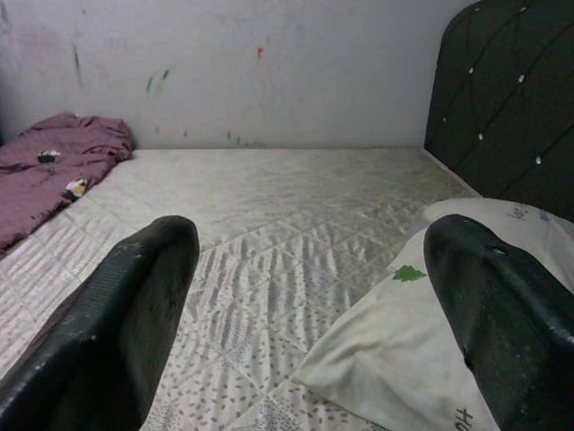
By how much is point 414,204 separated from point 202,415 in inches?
31.67

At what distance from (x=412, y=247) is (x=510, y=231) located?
0.530ft

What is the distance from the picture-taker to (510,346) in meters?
0.067

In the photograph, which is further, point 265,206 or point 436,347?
point 265,206

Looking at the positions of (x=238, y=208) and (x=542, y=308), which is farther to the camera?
(x=238, y=208)

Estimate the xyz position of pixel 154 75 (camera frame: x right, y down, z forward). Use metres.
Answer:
(-0.522, -0.540, 1.420)

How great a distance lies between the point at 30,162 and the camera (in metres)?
1.224

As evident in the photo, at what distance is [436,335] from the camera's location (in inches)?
17.34

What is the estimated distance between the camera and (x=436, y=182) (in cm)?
119.4

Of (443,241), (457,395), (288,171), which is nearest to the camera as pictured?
(443,241)

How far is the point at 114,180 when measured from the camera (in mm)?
1225

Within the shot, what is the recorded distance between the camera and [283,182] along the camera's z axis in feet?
3.938

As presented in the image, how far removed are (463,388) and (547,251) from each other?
0.936 feet

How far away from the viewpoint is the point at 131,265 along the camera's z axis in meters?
0.070

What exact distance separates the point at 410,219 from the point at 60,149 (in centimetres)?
121.5

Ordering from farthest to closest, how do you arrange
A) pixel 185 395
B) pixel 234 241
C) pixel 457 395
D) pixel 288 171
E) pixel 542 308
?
1. pixel 288 171
2. pixel 234 241
3. pixel 185 395
4. pixel 457 395
5. pixel 542 308

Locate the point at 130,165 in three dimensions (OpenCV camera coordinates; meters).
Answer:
(-0.584, -0.181, 1.348)

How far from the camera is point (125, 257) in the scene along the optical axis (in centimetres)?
7.3

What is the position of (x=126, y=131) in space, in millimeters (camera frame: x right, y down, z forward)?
(-653, -333, 1463)

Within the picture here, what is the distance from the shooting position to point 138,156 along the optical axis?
56.27 inches

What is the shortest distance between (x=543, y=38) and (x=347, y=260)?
68.9 cm

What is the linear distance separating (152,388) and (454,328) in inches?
2.80

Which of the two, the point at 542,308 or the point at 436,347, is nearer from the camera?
the point at 542,308
